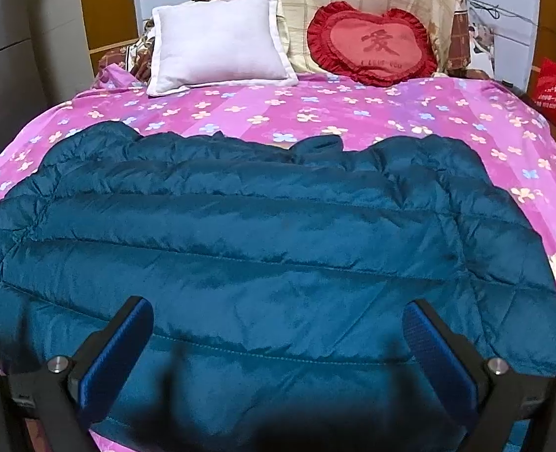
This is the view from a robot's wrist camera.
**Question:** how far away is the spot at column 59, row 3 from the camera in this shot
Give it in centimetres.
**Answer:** Approximately 97.6 cm.

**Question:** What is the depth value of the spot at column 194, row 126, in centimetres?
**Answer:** I'd estimate 54.8 cm.

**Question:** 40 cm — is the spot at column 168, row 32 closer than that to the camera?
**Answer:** no

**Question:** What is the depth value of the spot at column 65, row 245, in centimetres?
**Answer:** The camera is 18.8 cm from the spot at column 65, row 245.

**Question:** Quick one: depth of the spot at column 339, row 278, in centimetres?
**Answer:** Depth: 16.8 cm.

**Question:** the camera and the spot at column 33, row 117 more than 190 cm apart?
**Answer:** no

